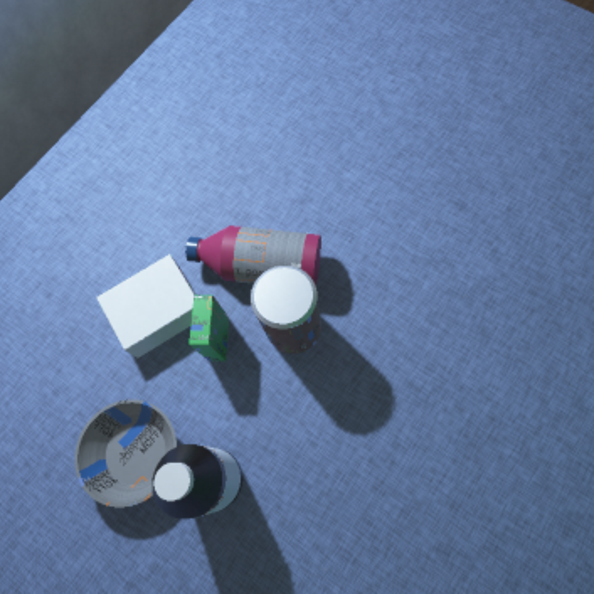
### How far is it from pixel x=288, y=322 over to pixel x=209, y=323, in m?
0.09

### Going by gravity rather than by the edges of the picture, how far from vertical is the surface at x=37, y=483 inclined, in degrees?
90

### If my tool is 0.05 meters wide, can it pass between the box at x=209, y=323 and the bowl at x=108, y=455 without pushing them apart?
Yes.

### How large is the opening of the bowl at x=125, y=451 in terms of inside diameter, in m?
0.10

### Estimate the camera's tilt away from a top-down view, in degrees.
19

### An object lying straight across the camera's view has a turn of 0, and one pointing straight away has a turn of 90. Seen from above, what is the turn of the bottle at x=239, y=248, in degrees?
8

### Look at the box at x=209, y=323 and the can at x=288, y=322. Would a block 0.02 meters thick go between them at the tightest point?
Yes.

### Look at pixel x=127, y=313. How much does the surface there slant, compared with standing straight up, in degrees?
90

